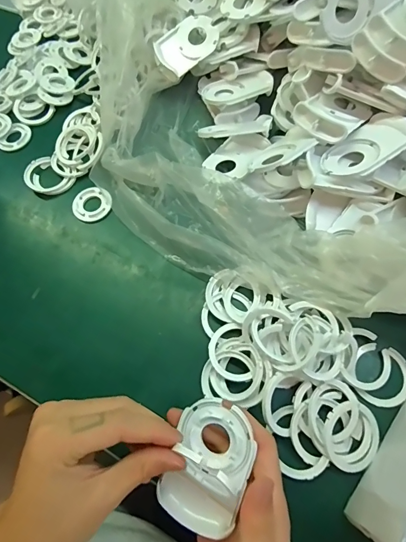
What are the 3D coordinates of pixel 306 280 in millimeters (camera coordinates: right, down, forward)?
(93, 7, 330)

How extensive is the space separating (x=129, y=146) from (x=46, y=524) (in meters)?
0.359

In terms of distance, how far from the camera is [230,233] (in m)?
0.358

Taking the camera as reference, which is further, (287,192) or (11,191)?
(11,191)

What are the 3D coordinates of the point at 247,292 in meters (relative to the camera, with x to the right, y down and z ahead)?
(0.044, 0.020, 0.362)

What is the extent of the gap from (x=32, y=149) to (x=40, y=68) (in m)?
0.129

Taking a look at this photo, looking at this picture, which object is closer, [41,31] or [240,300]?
[240,300]

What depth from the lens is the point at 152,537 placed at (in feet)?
1.439

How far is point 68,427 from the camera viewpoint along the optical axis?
0.726ft

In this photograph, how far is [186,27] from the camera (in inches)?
16.75

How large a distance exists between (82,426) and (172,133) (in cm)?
34.2

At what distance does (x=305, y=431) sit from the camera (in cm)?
30.6

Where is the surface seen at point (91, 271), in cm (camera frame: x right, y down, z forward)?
(-11.6, 0.0, 37.7)

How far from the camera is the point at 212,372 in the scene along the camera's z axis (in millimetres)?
333

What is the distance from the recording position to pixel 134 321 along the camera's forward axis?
0.359 meters

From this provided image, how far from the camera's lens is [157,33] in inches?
17.31

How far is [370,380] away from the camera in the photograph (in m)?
0.327

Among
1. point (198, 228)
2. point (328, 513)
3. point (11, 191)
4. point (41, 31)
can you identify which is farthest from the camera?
point (41, 31)

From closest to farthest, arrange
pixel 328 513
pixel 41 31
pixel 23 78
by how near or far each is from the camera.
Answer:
pixel 328 513 → pixel 23 78 → pixel 41 31

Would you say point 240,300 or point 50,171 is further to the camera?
point 50,171

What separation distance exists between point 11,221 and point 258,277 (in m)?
0.286

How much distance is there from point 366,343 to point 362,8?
0.312 metres

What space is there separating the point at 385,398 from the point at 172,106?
15.71 inches
